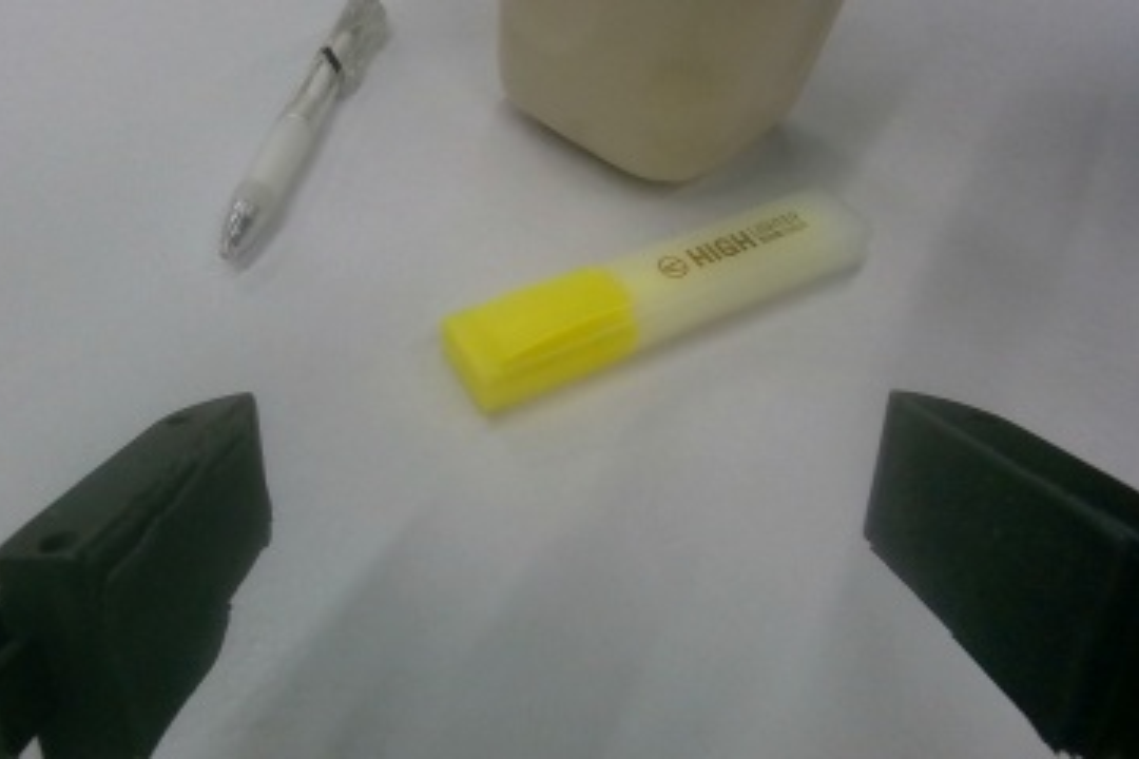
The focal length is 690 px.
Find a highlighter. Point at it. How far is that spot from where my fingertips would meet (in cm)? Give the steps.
Where the fingertips would meet: pixel (558, 425), depth ≈ 11.4 cm
Highlighter: pixel (529, 339), depth ≈ 15.1 cm
Forward = object depth − fingertip depth = 15.1 − 11.4 = 3.7 cm
Right of the fingertips ≈ -0.3 cm
Down from the fingertips ≈ -1.6 cm
Straight-line distance = √(forward² + right² + down²) = √(3.7² + (-0.3)² + (-1.6)²) = 4.0 cm
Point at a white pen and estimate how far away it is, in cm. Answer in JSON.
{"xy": [359, 36], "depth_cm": 24.1}
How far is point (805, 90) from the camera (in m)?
0.251
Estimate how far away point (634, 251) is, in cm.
17.5
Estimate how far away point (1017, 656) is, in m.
0.070
